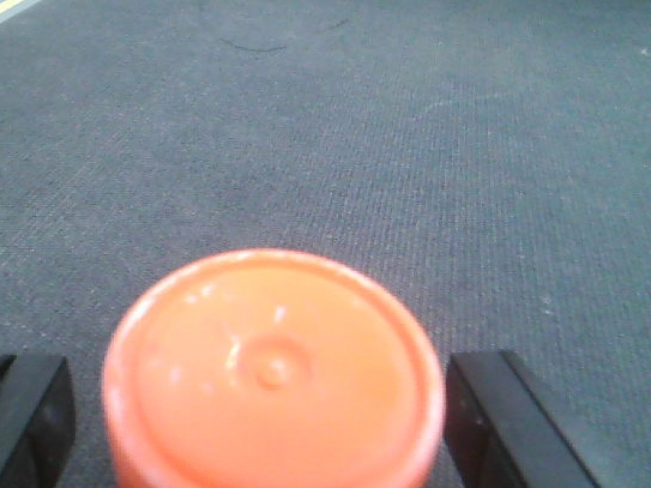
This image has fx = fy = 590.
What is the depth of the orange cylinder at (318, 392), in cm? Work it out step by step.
Physical size: about 4.8 cm
Edges: (103, 392), (442, 392)
Size in the image = 442 - 103 = 339 px
Depth = focal length * physical size / size in the image = 590 * 4.8 / 339 = 8.4 cm
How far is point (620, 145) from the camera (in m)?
0.260
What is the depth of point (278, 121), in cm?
25.3
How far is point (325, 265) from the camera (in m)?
0.099
